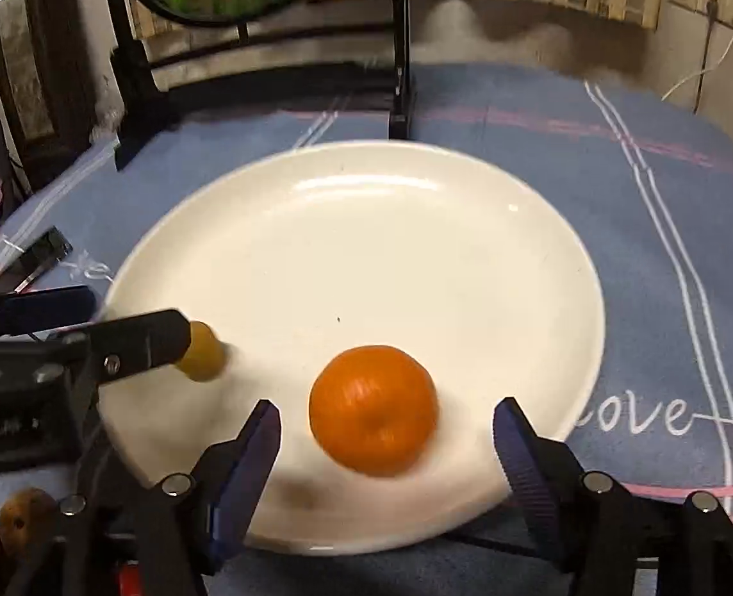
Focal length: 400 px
- Say the depth of pixel [222, 259]. Answer in inches. Answer in a sentence.
- Measured from the camera, pixel [222, 259] is 9.4 inches away.
- Camera-wise, pixel [332, 165] or pixel [329, 575], which is closer? Answer in a sentence.
- Of pixel [332, 165] and pixel [329, 575], nearest the camera position is pixel [329, 575].
- Depth to pixel [166, 298], please. Answer in inches. Answer in a sentence.
- In this image, the depth of pixel [166, 298] is roughly 8.4 inches.
